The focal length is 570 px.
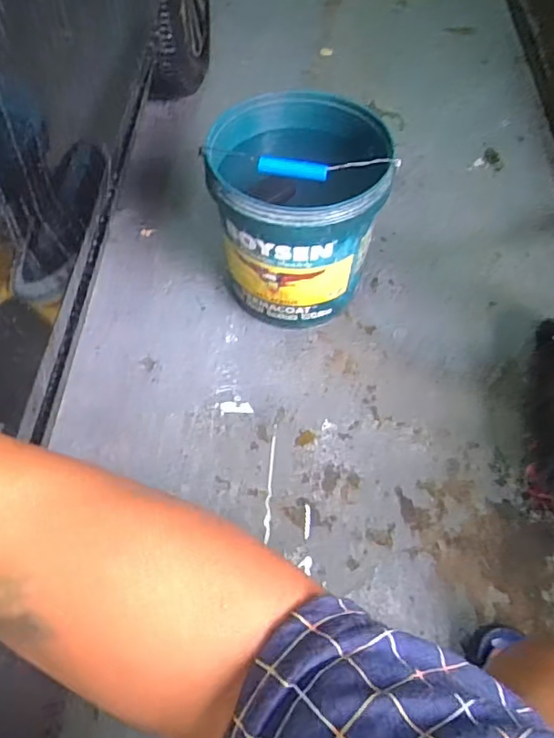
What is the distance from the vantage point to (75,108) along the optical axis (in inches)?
27.11

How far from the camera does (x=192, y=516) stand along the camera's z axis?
25.6 cm

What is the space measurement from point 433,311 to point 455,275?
14.2 centimetres

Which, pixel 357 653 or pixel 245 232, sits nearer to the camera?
pixel 357 653

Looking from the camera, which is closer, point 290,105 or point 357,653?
point 357,653

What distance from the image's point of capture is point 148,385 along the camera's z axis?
3.434ft

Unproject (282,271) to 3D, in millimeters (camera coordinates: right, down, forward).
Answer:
(8, -166, 970)

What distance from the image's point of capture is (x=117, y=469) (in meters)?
0.936

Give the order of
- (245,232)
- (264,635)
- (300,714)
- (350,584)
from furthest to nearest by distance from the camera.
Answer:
1. (245,232)
2. (350,584)
3. (264,635)
4. (300,714)

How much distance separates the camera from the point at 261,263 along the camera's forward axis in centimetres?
97.1

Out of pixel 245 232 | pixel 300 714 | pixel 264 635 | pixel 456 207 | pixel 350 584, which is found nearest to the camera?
pixel 300 714

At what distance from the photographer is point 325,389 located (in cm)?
104.4

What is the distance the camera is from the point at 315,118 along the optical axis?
3.328 ft

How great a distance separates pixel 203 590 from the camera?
231 mm

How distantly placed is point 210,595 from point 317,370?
0.852 meters

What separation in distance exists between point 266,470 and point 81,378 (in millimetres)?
387

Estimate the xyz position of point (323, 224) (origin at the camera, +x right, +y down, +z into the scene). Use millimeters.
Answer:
(71, -224, 885)

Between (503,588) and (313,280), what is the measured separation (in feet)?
1.866

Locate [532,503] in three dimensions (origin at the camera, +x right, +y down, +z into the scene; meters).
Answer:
(0.406, 0.214, 0.909)

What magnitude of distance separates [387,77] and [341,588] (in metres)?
1.522

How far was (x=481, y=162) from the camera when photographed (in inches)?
57.90

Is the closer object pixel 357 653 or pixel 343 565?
pixel 357 653
